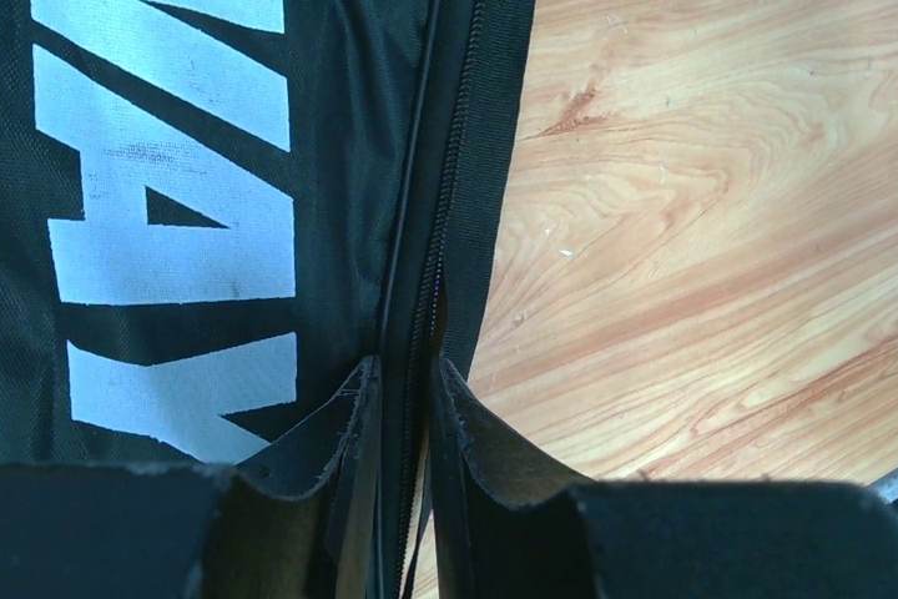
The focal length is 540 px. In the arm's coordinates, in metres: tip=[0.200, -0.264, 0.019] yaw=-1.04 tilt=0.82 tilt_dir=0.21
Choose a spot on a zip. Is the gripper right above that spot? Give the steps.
Zip: pixel (427, 342)
Going straight down, the gripper lands at: (396, 362)
Gap right in the picture ≈ 0.009 m
Gap up in the picture ≈ 0.006 m
Picture right, in the arm's axes = (cos(yaw), sin(yaw)) = (cos(-1.04), sin(-1.04)) = (0.506, -0.862)
Picture up, in the arm's axes = (-sin(yaw), cos(yaw)) = (0.862, 0.506)
Move = gap right × picture right + gap up × picture up = 0.009 × (0.506, -0.862) + 0.006 × (0.862, 0.506) = (0.010, -0.005) m
Target = tip + move = (0.200, -0.264) + (0.010, -0.005) = (0.210, -0.269) m
Length of the move = √(0.010² + (-0.005)²) = 0.011 m
Lined up (within 0.02 m)? 0.011 < 0.02, so yes
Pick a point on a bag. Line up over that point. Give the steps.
Bag: pixel (187, 180)
Going straight down, the gripper lands at: (396, 362)
Gap right in the picture ≈ -0.054 m
Gap up in the picture ≈ 0.049 m
Picture right, in the arm's axes = (cos(yaw), sin(yaw)) = (cos(-1.04), sin(-1.04)) = (0.506, -0.862)
Picture up, in the arm's axes = (-sin(yaw), cos(yaw)) = (0.862, 0.506)
Move = gap right × picture right + gap up × picture up = -0.054 × (0.506, -0.862) + 0.049 × (0.862, 0.506) = (0.015, 0.071) m
Target = tip + move = (0.200, -0.264) + (0.015, 0.071) = (0.215, -0.193) m
Length of the move = √(0.015² + 0.071²) = 0.073 m
Lined up before moving (within 0.02 m)? 0.073 ≥ 0.02, so no
